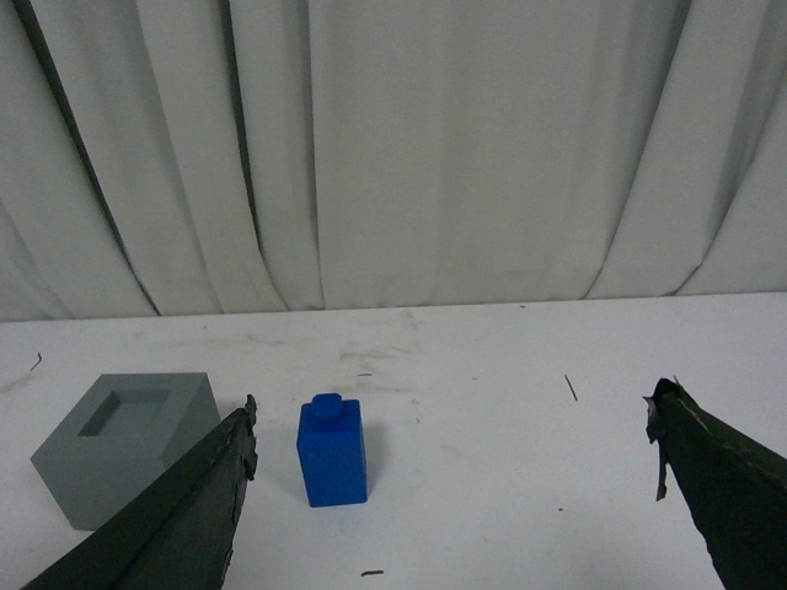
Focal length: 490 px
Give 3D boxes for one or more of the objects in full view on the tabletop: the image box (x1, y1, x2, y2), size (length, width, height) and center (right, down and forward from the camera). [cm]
blue block: [296, 393, 368, 508]; [4.5, 3.2, 8.6]; [-4.5, 12.1, 36.8] cm

